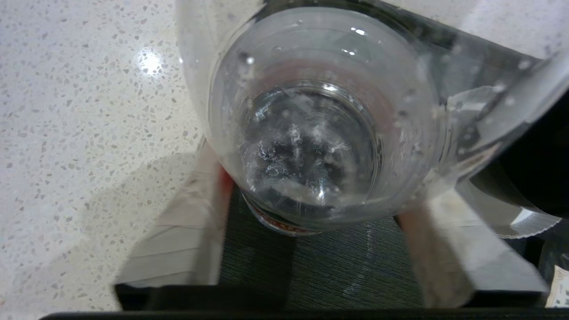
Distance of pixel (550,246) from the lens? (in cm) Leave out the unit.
18.9
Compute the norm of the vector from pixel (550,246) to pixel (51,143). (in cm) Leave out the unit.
33.7
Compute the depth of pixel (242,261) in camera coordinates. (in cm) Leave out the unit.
18.1
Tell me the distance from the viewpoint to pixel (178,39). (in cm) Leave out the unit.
19.7
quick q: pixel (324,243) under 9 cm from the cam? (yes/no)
No.
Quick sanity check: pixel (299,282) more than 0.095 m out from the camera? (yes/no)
Yes.
